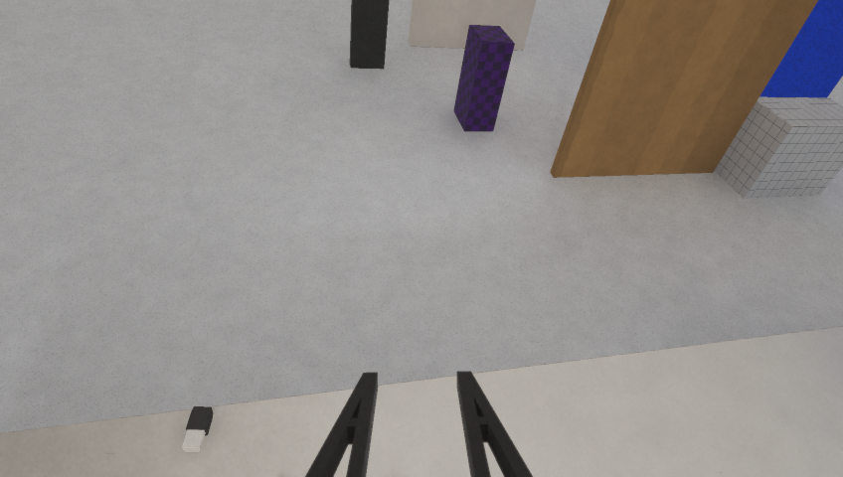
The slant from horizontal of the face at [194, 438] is 0°.
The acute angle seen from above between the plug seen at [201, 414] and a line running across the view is 88°.
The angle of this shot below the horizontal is 42°.
